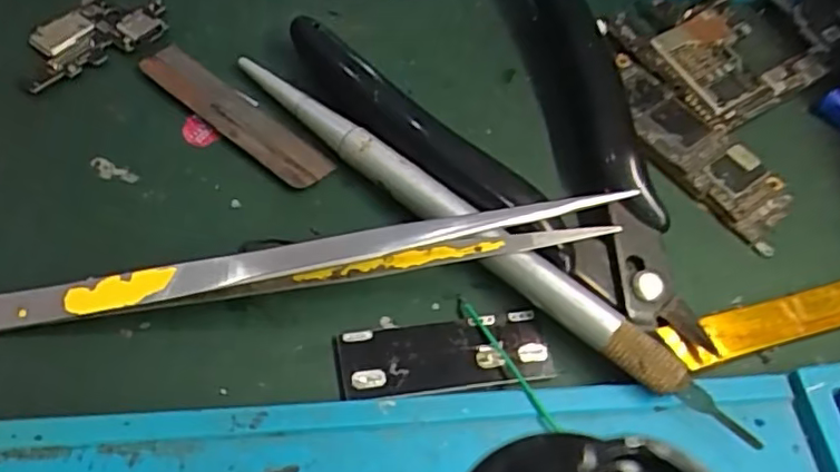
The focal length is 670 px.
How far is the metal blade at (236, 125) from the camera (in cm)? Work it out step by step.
Opposite edges: (154, 53), (319, 181)
True span across the line of sight: about 5.2 cm
Span in pixels = sqrt((319 - 154)^2 + (181 - 53)^2) = 209 px
Distance = focal length * true span / span in pixels = 670 * 5.2 / 209 = 16.7 cm
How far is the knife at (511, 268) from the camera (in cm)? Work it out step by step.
Opposite edges: (242, 58), (761, 445)
True span across the line of sight: about 14.2 cm
Span in pixels = sqrt((761 - 242)^2 + (445 - 58)^2) = 647 px
Distance = focal length * true span / span in pixels = 670 * 14.2 / 647 = 14.7 cm
